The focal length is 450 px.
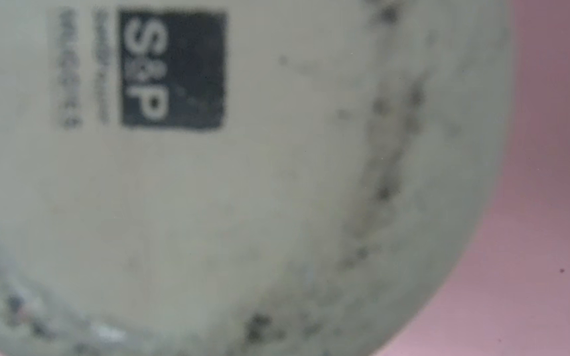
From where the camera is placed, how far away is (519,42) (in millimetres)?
133

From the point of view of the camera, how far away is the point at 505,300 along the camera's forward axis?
0.148m

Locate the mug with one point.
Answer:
(177, 82)

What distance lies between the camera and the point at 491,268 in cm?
14.6

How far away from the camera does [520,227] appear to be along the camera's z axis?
0.472ft

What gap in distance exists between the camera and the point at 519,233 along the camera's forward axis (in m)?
0.144

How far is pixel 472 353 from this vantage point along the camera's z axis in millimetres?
151

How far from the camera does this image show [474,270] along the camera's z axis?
0.146m
